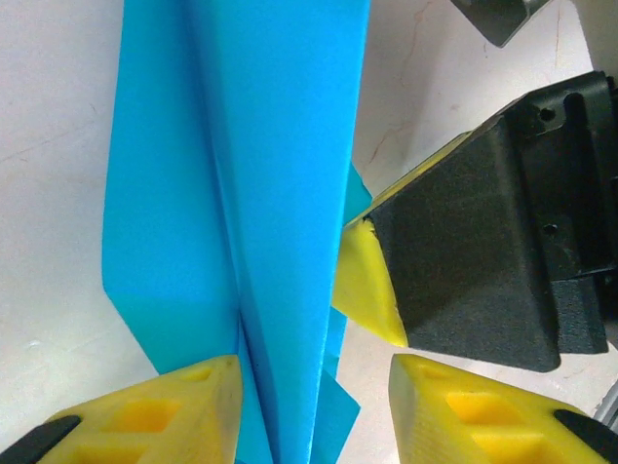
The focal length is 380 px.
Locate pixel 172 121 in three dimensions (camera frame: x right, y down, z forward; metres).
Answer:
(-0.036, -0.029, 0.100)

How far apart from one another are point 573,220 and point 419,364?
0.048m

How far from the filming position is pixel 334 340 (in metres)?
0.139

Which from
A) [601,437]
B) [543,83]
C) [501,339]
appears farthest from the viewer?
[543,83]

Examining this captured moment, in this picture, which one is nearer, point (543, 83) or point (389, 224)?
point (389, 224)

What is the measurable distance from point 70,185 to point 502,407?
0.109 meters

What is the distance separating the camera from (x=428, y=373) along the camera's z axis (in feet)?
0.260

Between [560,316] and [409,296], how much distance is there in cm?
3.6

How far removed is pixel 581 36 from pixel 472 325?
0.707 feet

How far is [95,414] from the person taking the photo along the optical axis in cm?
6.5

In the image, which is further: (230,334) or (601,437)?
(230,334)

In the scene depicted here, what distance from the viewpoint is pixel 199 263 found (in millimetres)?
102

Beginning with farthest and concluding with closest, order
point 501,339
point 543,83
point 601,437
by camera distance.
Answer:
point 543,83
point 501,339
point 601,437

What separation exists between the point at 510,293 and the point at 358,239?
0.037 meters

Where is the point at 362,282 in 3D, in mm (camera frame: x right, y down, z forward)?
(14, 13, 101)

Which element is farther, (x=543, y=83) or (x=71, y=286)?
(x=543, y=83)

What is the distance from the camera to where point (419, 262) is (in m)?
0.093

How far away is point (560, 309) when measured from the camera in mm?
91

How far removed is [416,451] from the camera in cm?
7.4

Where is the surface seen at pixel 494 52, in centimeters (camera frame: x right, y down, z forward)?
(8.7, -8.4, 17.8)

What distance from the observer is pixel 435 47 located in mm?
159

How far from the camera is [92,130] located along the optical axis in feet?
0.325

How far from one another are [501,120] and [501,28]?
0.054 meters
